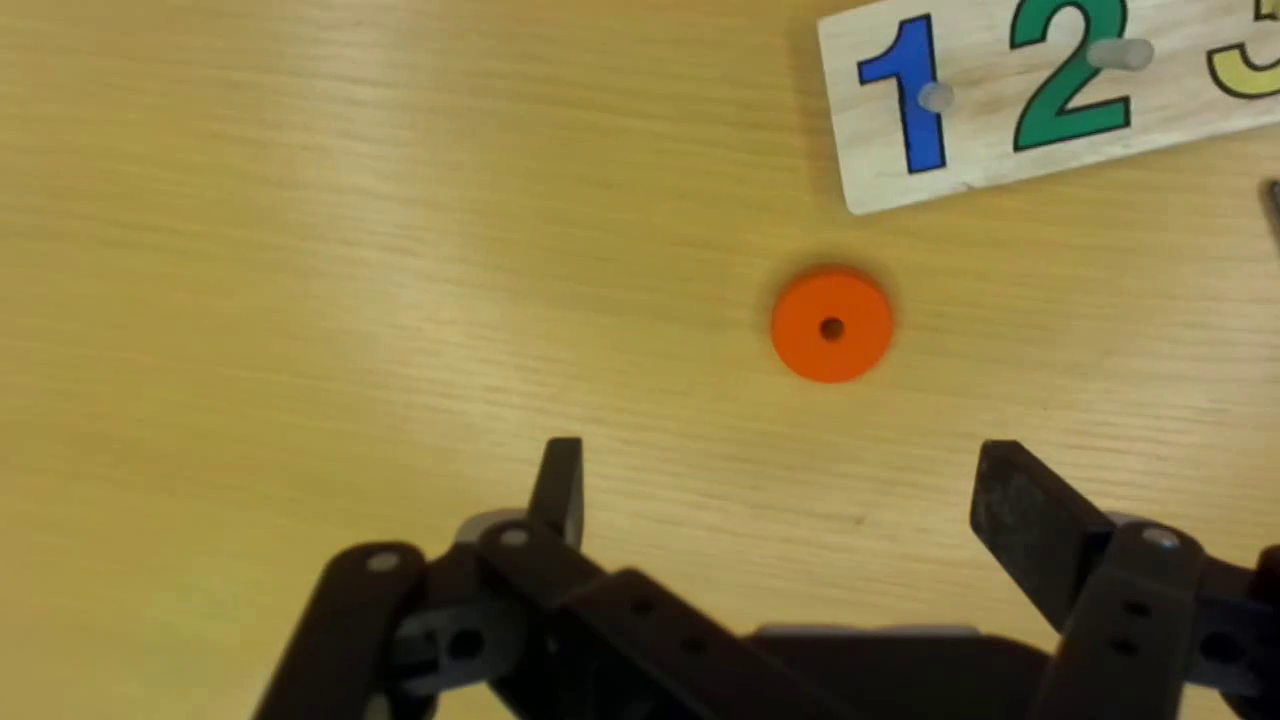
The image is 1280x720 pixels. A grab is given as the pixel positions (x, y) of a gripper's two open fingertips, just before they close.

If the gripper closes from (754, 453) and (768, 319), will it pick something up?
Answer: No

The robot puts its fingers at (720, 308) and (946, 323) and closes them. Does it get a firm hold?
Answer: Yes

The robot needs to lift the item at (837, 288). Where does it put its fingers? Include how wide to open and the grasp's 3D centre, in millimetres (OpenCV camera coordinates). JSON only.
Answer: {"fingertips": [[738, 340], [930, 302]], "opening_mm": 60, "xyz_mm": [60, -14, 233]}

